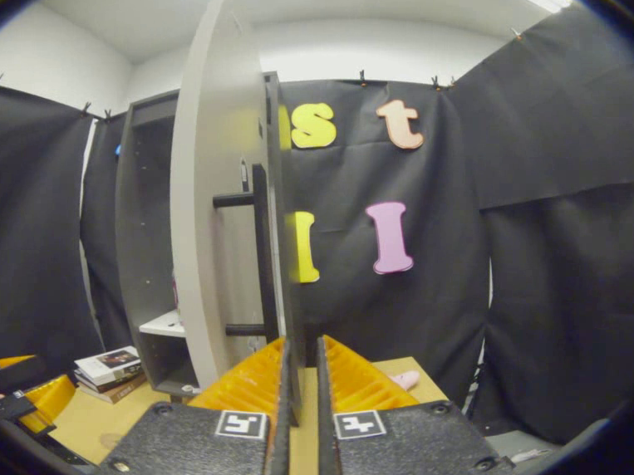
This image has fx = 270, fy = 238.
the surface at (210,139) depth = 147 millimeters
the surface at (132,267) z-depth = 499 millimeters
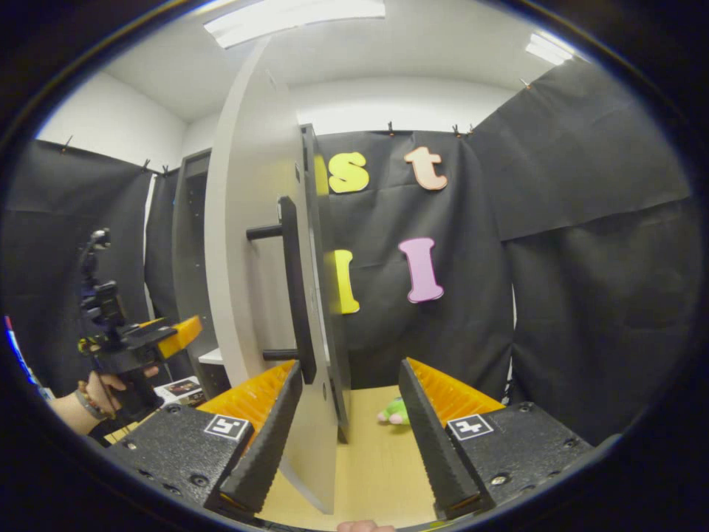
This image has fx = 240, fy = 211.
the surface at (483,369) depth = 883 millimeters
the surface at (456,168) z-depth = 939 millimeters
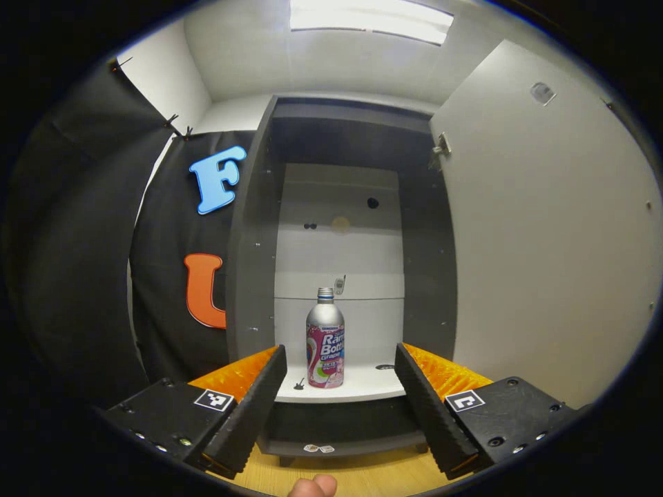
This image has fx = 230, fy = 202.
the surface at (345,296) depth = 548 millimeters
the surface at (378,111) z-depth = 397 millimeters
